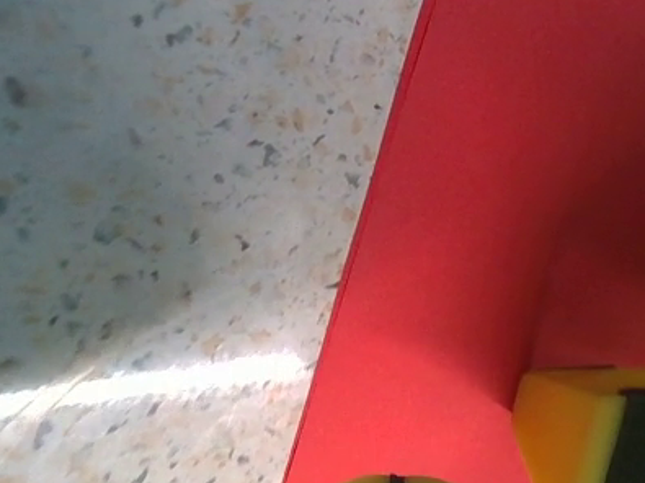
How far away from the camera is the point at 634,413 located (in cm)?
10.4

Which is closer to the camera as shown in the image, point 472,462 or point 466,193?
point 466,193

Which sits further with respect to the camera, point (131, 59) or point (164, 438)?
point (164, 438)

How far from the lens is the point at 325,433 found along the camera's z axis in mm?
132

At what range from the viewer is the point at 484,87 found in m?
0.119

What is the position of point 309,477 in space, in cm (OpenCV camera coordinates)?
(-0.3, 5.1, 13.4)

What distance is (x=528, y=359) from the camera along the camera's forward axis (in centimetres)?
14.3

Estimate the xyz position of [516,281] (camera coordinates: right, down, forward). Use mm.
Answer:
(42, 9, 135)

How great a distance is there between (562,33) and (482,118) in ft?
0.074

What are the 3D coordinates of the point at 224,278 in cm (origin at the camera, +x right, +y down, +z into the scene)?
(-1.6, 0.6, 10.9)

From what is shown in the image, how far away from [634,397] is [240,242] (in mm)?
73

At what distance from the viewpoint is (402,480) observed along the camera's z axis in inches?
3.30

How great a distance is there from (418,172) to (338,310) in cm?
3.1

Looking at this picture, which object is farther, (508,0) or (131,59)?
(508,0)

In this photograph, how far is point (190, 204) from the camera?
0.102m

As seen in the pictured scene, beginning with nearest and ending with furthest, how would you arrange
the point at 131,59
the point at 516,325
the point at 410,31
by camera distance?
the point at 131,59 → the point at 410,31 → the point at 516,325

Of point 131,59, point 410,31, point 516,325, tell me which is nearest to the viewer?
point 131,59

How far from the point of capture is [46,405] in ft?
0.332

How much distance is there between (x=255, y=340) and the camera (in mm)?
117

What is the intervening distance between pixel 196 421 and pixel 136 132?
0.053m

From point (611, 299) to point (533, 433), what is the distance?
3.7 centimetres

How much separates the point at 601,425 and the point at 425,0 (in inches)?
3.19

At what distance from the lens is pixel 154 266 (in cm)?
10.2
